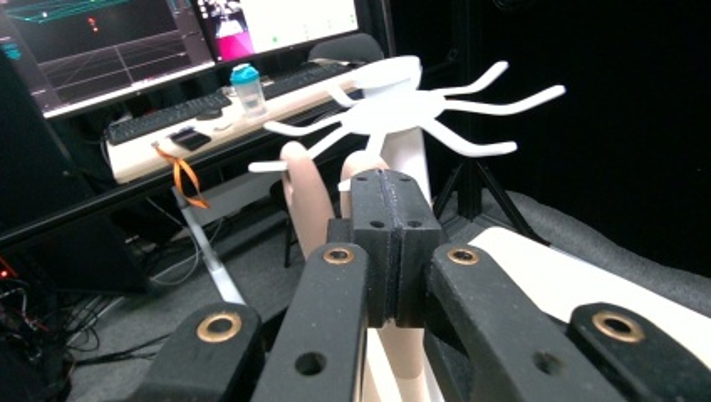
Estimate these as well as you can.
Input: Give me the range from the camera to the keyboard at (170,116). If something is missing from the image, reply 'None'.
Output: 1.33 m.
